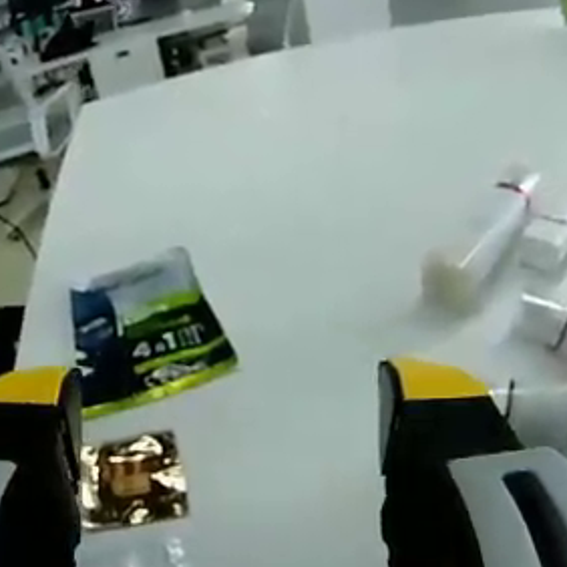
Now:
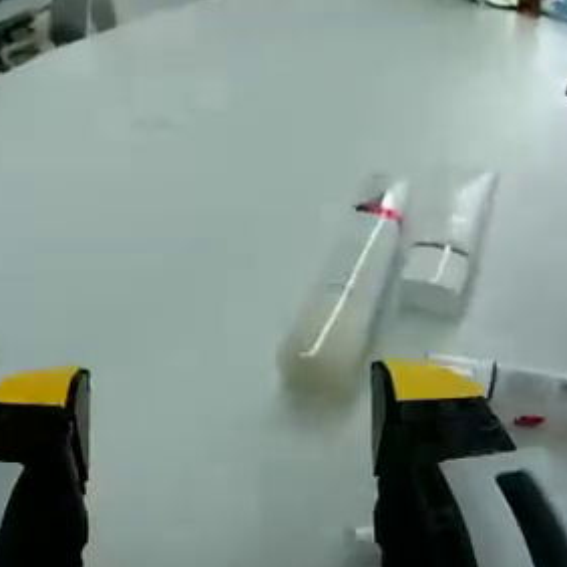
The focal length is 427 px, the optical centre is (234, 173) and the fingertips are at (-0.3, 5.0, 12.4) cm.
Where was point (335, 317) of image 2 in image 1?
[478, 248]
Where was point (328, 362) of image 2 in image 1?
[462, 278]
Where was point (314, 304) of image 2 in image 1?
[459, 235]
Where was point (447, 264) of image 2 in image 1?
[558, 229]
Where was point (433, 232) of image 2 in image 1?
[555, 212]
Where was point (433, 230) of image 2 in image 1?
[555, 210]
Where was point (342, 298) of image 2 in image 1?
[484, 238]
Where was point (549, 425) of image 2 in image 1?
out of view
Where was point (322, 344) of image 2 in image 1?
[468, 262]
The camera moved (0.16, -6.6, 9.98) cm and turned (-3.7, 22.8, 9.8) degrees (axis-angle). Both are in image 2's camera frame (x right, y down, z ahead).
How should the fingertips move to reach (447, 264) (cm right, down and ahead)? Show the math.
Same point in image 1: (558, 229)
Lens distortion: too large to triangulate
Estimated depth ≈ 23.4 cm
Right of the camera ≈ 13.0 cm
Down from the camera ≈ 5.6 cm
From the fingertips = (right, down, depth) − fingertips = (13.0, 5.6, 23.4) − (-0.3, 5.0, 12.4) = (13.3, 0.6, 11.0) cm
Would the fingertips close on that exact spot? no
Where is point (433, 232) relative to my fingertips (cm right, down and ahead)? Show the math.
Same point in image 1: (555, 212)
Lens distortion: too large to triangulate
Estimated depth ≈ 26.2 cm
Right of the camera ≈ 13.3 cm
Down from the camera ≈ 4.0 cm
From the fingertips = (right, down, depth) − fingertips = (13.3, 4.0, 26.2) − (-0.3, 5.0, 12.4) = (13.6, -1.0, 13.8) cm
Would the fingertips close on that exact spot? no
